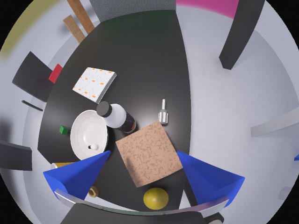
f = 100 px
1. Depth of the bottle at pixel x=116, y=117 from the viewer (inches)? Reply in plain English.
The bottle at pixel x=116, y=117 sits 7.8 inches from the camera.
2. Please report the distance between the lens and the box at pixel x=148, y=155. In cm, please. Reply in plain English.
The box at pixel x=148, y=155 has a depth from the camera of 18.5 centimetres.
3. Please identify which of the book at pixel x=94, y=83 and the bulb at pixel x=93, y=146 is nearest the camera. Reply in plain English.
When the book at pixel x=94, y=83 and the bulb at pixel x=93, y=146 are compared by distance to the camera, the closer is the bulb.
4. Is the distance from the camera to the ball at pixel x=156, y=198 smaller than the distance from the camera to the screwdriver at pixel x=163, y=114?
Yes
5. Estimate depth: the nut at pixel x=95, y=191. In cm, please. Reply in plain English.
The z-distance from the camera to the nut at pixel x=95, y=191 is 23.2 centimetres.
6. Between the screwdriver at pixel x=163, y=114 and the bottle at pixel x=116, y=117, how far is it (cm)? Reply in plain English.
The distance separating the bottle at pixel x=116, y=117 and the screwdriver at pixel x=163, y=114 is roughly 13.4 centimetres.
